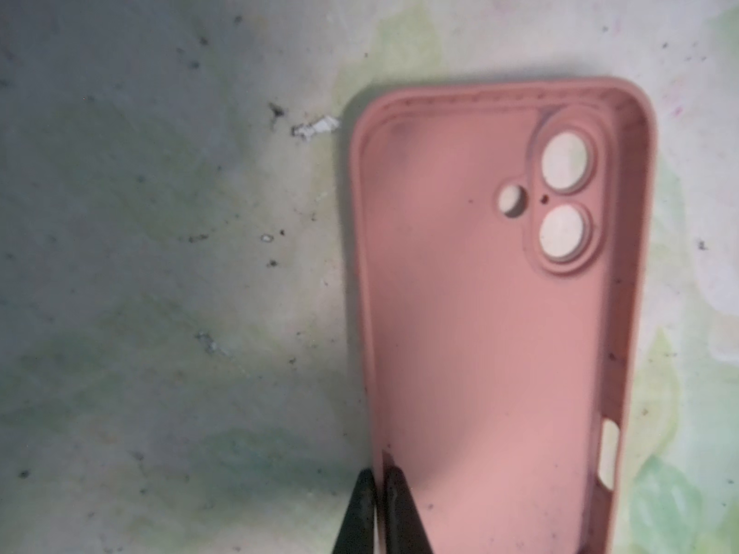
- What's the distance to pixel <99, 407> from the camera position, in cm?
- About 8.2 centimeters.
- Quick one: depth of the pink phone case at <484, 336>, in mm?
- About 84 millimeters.
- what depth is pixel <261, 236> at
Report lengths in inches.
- About 3.2 inches.
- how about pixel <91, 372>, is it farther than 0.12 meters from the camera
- No.
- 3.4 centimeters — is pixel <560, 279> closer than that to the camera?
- No.
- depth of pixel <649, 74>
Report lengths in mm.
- About 84 millimeters.
